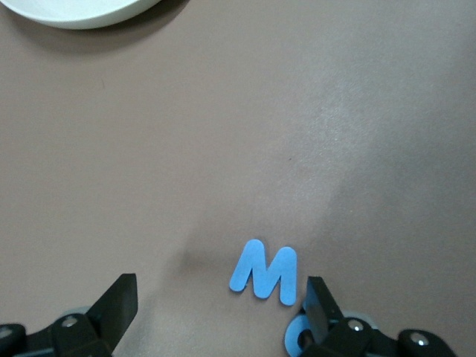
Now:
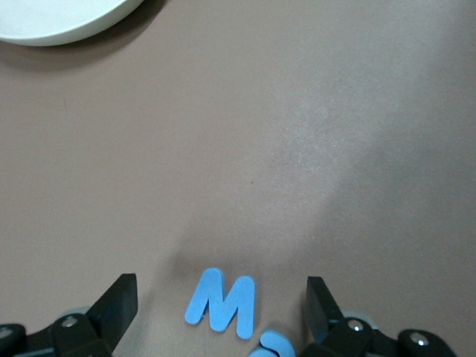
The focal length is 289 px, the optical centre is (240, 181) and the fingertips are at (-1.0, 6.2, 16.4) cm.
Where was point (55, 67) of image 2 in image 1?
[90, 49]
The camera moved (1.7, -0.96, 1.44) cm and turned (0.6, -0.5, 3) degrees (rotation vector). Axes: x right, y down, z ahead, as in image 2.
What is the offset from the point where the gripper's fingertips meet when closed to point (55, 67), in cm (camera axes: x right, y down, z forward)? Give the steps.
Match in image 1: (90, 49)
Lens distortion: small
Corrected for the turn = (90, 49) rotated by (-0.6, 0.5, -3) degrees = (87, 61)
Parallax in x = 87 - 55 = 32 px
Pixels from centre = 87 - 240 = -153 px
Depth = (focal length * move right - pixels from centre * move ahead) / parallax = (289 * 1.7 - (-153) * 1.44) / 32 = (491.3 - (-220.32)) / 32 = 711.62 / 32 = 22.2 cm
Right of the camera: about -14.4 cm
Down from the camera: about -8.9 cm
Offset = (right, down, depth) - fingertips = (-14.4, -8.9, 22.2) - (-1.0, 6.2, 16.4) = (-13.4, -15.1, 5.8) cm
Between the fingers? no
